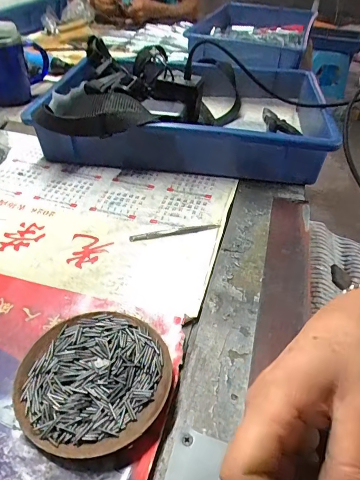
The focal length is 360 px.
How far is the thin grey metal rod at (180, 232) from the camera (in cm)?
43.4
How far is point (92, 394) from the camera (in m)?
0.283
